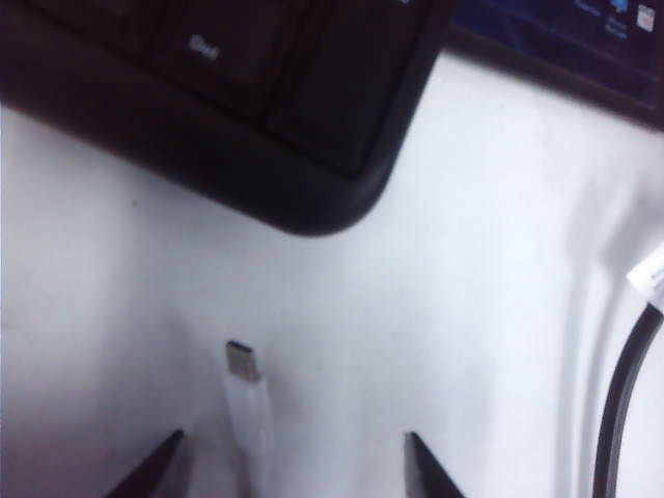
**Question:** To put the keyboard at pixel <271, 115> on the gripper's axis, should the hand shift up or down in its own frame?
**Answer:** up

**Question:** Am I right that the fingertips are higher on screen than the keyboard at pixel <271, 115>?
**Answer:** no

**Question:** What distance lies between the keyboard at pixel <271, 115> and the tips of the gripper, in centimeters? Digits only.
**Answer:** 6.3

